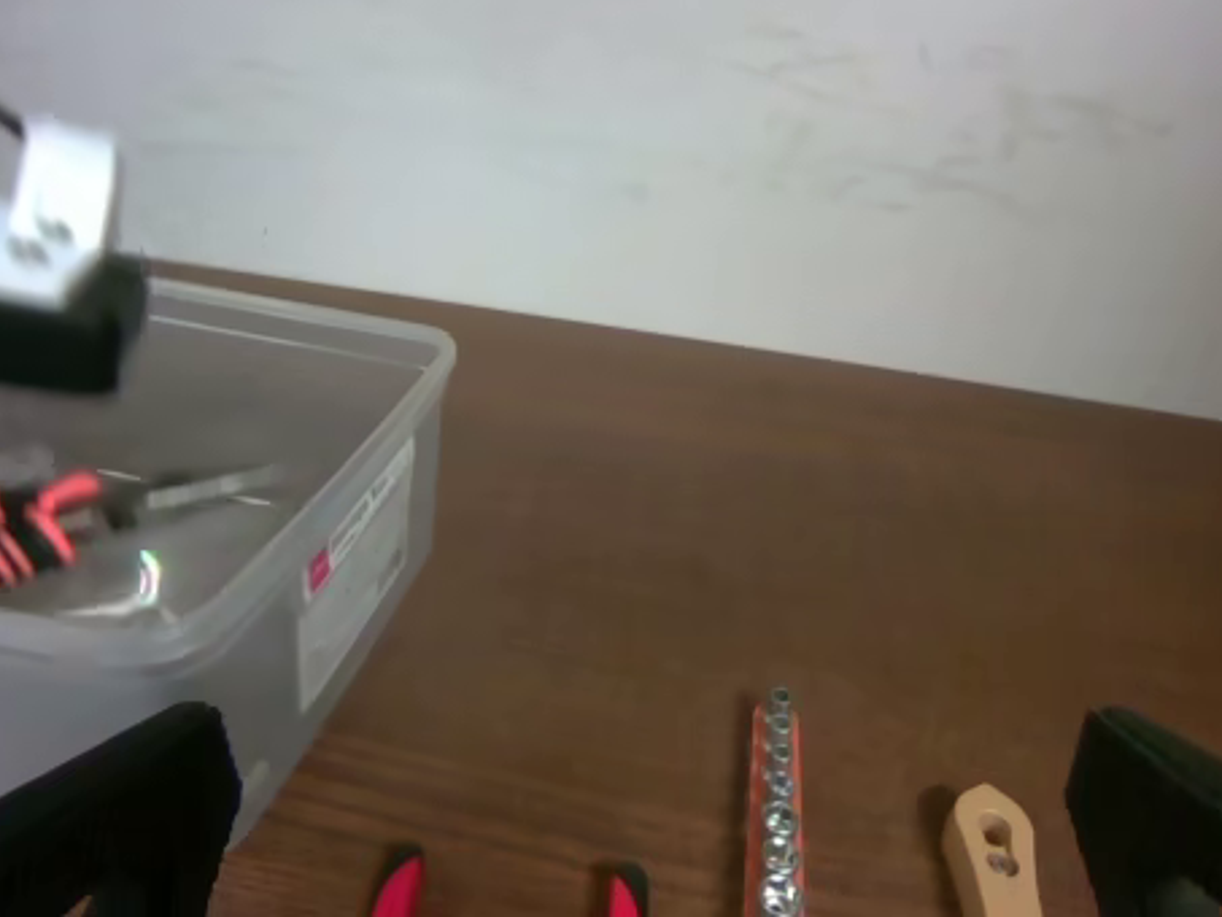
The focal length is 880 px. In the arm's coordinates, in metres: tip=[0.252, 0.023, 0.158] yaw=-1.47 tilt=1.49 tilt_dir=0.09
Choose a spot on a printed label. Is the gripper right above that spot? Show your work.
Printed label: at (354, 565)
Going straight down, the gripper lands: below the picture
Offset right in the picture ≈ -0.083 m
Offset up in the picture ≈ 0.156 m
Picture right, in the arm's axes = (cos(yaw), sin(yaw)) = (cos(-1.47), sin(-1.47)) = (0.101, -0.995)
Picture up, in the arm's axes = (-sin(yaw), cos(yaw)) = (0.995, 0.101)
Move = offset right × picture right + offset up × picture up = -0.083 × (0.101, -0.995) + 0.156 × (0.995, 0.101) = (0.147, 0.098) m
New position = tip + move = (0.252, 0.023) + (0.147, 0.098) = (0.399, 0.121) m
Distance to move = √(0.147² + 0.098²) = 0.177 m
Lined up (within 0.02 m)? 0.177 ≥ 0.02, so no
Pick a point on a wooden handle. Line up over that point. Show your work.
Wooden handle: at (991, 837)
Going straight down, the gripper lands: below the picture
Offset right in the picture ≈ 0.129 m
Offset up in the picture ≈ 0.117 m
Picture right, in the arm's axes = (cos(yaw), sin(yaw)) = (cos(-1.47), sin(-1.47)) = (0.101, -0.995)
Picture up, in the arm's axes = (-sin(yaw), cos(yaw)) = (0.995, 0.101)
Move = offset right × picture right + offset up × picture up = 0.129 × (0.101, -0.995) + 0.117 × (0.995, 0.101) = (0.129, -0.117) m
New position = tip + move = (0.252, 0.023) + (0.129, -0.117) = (0.381, -0.094) m
Distance to move = √(0.129² + (-0.117)²) = 0.174 m
Lined up to begin with (within 0.02 m)? 0.174 ≥ 0.02, so no
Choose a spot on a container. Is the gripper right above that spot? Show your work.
Container: at (222, 608)
Going straight down, the gripper lands: below the picture
Offset right in the picture ≈ -0.094 m
Offset up in the picture ≈ 0.093 m
Picture right, in the arm's axes = (cos(yaw), sin(yaw)) = (cos(-1.47), sin(-1.47)) = (0.101, -0.995)
Picture up, in the arm's axes = (-sin(yaw), cos(yaw)) = (0.995, 0.101)
Move = offset right × picture right + offset up × picture up = -0.094 × (0.101, -0.995) + 0.093 × (0.995, 0.101) = (0.083, 0.103) m
New position = tip + move = (0.252, 0.023) + (0.083, 0.103) = (0.335, 0.126) m
Distance to move = √(0.083² + 0.103²) = 0.132 m
Lined up (within 0.02 m)? 0.132 ≥ 0.02, so no
